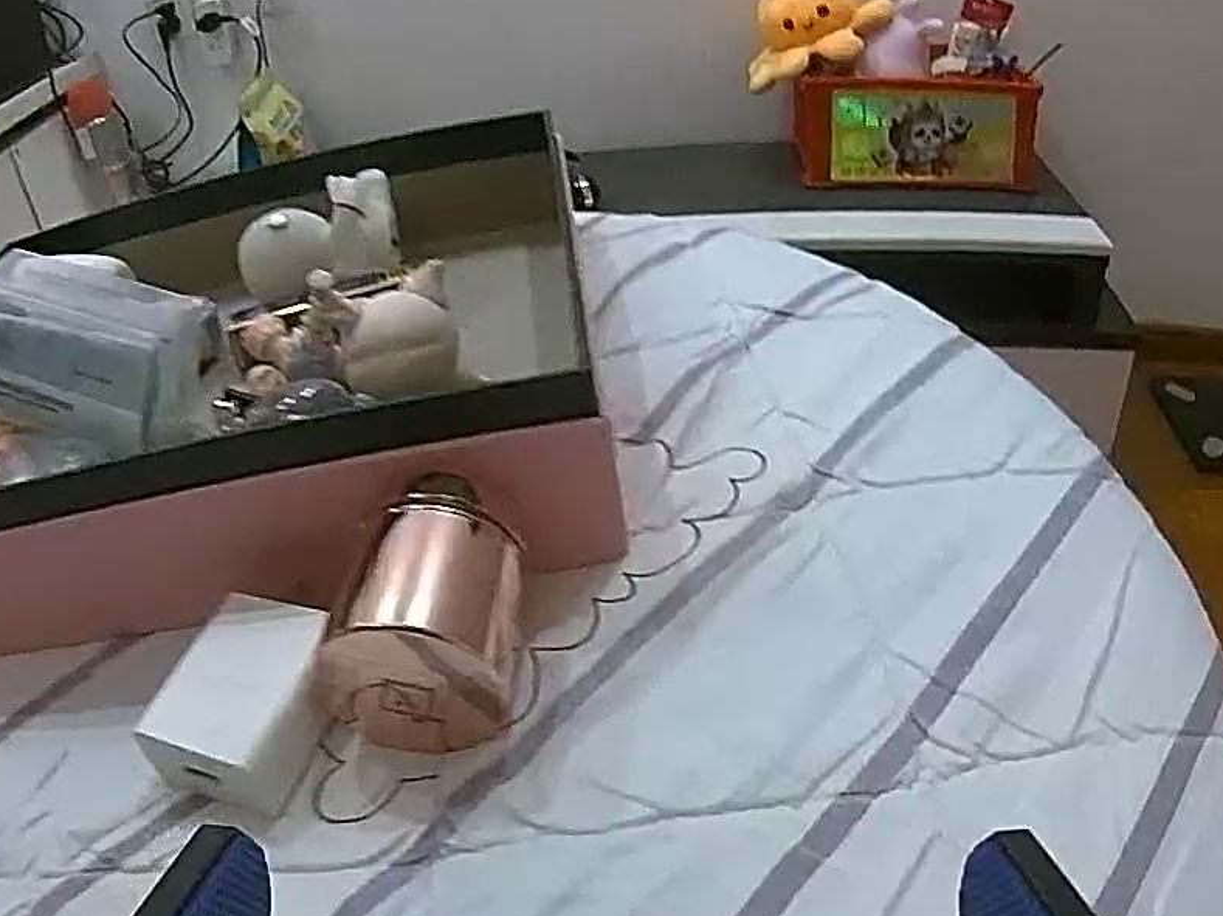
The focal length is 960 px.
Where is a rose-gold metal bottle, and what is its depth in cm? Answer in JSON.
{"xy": [434, 617], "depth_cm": 20.5}
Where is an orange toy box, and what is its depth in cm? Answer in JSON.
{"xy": [915, 129], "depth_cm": 110.4}
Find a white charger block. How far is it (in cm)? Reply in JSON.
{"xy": [241, 702], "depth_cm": 21.4}
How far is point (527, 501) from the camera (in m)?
0.243
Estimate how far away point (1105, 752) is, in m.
0.195
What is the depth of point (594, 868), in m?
0.193
